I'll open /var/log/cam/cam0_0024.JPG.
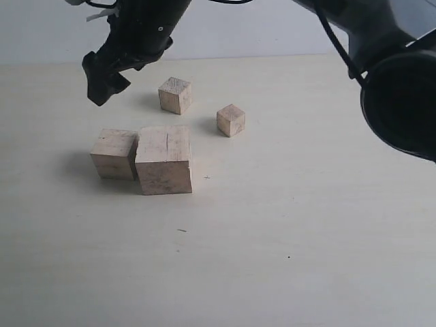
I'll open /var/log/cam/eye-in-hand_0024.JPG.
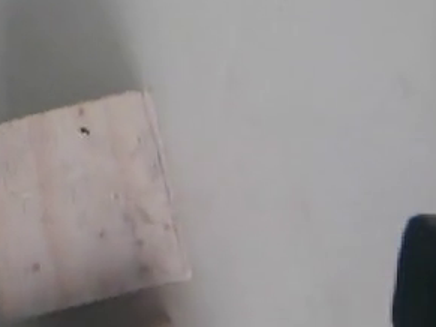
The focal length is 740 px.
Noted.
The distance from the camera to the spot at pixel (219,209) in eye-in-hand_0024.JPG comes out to 29 cm.
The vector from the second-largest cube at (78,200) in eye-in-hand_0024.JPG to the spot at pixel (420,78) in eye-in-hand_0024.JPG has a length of 15 cm.
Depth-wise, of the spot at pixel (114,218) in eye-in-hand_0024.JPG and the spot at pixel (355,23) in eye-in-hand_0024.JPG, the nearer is the spot at pixel (114,218) in eye-in-hand_0024.JPG.
